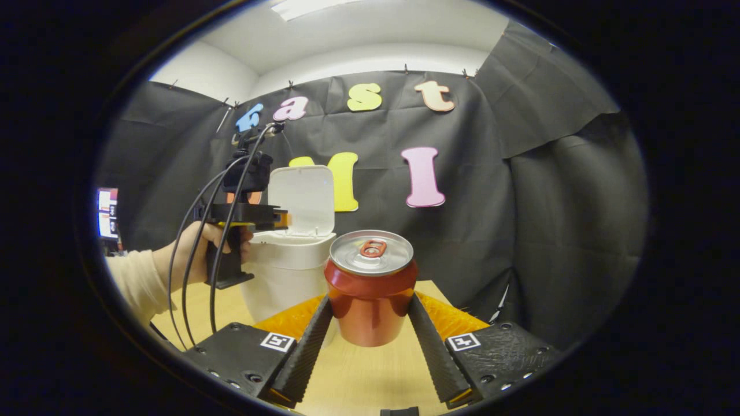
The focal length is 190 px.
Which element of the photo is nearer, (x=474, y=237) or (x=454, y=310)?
(x=454, y=310)

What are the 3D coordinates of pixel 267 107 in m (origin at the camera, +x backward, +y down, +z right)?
(-0.898, -0.831, -0.715)

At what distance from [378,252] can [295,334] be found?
7.8 centimetres

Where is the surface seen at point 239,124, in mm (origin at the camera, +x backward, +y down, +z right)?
(-915, -743, -974)

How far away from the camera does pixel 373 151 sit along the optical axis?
0.826 meters

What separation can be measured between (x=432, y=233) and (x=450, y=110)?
0.721m

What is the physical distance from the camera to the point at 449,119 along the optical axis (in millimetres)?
746

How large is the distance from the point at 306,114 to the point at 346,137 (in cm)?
34.1

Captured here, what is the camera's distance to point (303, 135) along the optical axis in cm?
87.1

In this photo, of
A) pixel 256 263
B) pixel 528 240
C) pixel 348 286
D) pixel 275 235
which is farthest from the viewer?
pixel 528 240

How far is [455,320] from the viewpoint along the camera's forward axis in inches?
3.48

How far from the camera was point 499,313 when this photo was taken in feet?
2.238

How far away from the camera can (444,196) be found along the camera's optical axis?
0.744 m

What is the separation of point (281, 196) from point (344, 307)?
44.7cm

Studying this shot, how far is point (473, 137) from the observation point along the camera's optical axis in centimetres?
72.2

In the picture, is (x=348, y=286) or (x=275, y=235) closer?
(x=348, y=286)

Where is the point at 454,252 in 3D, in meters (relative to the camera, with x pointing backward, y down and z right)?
(-0.743, 0.194, 0.364)

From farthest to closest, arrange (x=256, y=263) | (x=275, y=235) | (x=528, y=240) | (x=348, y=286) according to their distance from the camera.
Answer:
(x=528, y=240) → (x=275, y=235) → (x=256, y=263) → (x=348, y=286)

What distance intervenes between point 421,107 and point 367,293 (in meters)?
1.007

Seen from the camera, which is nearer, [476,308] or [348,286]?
[348,286]

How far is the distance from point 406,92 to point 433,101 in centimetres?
17.3

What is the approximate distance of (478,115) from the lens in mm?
707

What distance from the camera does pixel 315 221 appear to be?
473 mm
